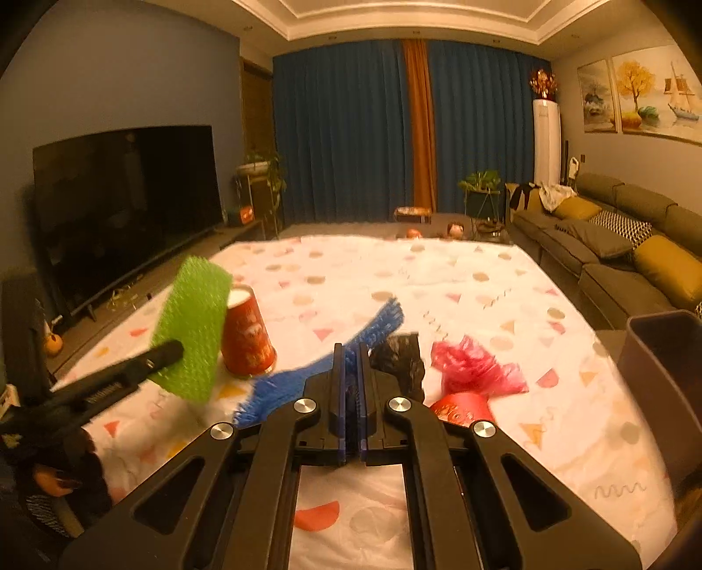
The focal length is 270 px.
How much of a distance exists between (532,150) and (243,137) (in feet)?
10.97

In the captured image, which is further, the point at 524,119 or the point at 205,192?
the point at 524,119

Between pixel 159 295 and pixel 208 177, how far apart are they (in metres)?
1.65

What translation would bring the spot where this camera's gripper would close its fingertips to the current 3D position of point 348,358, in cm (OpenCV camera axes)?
(-0.2, -0.5, -1.3)

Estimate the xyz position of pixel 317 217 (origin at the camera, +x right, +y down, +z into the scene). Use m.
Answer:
(-0.405, -0.897, 3.380)

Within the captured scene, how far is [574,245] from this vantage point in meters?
1.29

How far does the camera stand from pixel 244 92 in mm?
2206

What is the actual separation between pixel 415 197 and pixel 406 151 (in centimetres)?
56.5

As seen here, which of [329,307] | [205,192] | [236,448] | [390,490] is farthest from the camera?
[205,192]

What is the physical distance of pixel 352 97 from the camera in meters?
2.64

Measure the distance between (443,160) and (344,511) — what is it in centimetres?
332.4

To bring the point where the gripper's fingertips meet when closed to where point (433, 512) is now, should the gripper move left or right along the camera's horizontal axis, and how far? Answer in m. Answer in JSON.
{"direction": "right", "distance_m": 0.017}

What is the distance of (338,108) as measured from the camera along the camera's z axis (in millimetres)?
2733

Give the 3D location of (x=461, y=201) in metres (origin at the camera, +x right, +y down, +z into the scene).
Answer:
(1.353, -1.038, 2.967)

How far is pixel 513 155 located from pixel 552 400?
135.38 inches

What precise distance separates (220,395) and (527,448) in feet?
0.97

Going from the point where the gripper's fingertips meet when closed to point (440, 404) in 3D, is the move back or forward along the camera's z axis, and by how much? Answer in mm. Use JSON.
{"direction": "forward", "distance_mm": 42}

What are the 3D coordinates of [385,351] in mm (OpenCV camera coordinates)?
(25, 45, 186)

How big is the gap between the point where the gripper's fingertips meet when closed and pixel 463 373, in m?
0.12

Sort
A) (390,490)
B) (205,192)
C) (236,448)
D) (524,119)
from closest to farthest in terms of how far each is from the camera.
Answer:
(236,448) < (390,490) < (205,192) < (524,119)

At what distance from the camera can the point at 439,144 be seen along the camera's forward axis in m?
2.73

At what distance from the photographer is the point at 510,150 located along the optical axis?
255.1cm

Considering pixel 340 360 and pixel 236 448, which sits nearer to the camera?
pixel 236 448

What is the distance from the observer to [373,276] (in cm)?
47.2

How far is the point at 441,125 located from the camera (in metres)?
2.62

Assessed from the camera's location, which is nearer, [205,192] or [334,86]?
[205,192]

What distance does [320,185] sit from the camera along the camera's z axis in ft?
10.47
